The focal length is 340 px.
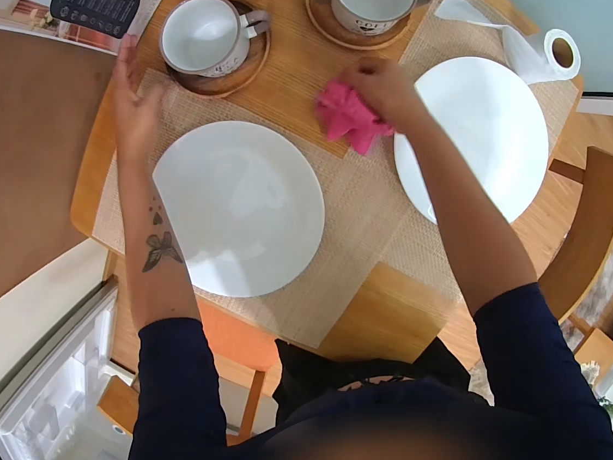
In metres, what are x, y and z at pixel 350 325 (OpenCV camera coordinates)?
(0.073, 0.158, 0.535)

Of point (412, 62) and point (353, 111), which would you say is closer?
point (353, 111)

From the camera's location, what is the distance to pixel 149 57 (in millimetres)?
406

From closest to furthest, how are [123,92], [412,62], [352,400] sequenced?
[352,400], [123,92], [412,62]

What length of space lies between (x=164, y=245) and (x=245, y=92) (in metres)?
0.231

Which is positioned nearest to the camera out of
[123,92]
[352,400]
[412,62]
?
[352,400]

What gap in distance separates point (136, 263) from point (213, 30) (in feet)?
1.049

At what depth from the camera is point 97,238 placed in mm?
498

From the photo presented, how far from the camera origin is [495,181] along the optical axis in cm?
44.9

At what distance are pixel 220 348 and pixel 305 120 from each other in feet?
2.537

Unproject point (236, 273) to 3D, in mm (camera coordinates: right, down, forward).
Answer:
(-108, 67, 507)

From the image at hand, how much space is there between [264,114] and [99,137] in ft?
0.907

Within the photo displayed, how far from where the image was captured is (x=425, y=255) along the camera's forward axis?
19.83 inches

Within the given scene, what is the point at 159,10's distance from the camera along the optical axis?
38.6 cm

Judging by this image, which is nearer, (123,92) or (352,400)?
(352,400)

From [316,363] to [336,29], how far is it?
0.537 metres

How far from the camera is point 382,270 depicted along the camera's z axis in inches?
20.01

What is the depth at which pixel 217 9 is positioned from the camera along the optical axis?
37.6 cm

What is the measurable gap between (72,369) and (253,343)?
81.0cm

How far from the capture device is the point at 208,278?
0.510 m

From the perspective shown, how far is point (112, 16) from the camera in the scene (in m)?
0.322

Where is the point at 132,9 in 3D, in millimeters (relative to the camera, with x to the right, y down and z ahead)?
(-242, -309, 347)

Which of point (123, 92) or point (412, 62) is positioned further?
point (412, 62)
